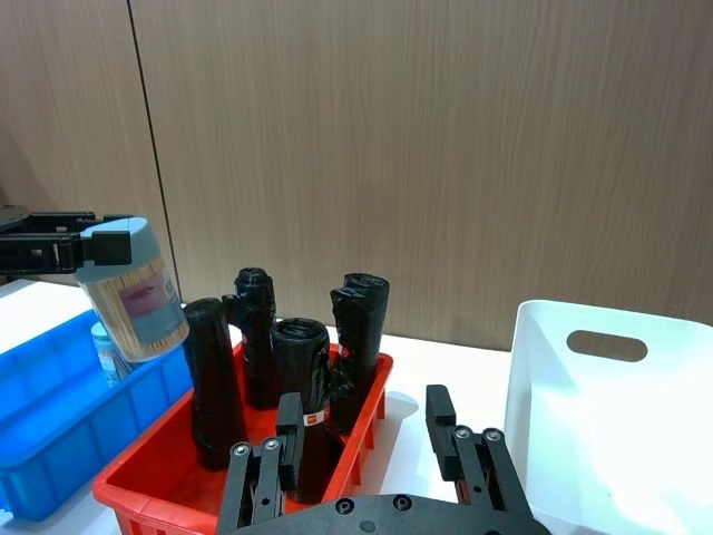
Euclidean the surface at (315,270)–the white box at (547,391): 0.349 m
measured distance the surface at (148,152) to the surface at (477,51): 0.495 m
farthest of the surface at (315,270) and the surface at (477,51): the surface at (315,270)
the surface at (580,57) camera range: 0.464 m
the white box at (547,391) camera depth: 0.516 m
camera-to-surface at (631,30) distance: 0.443 m
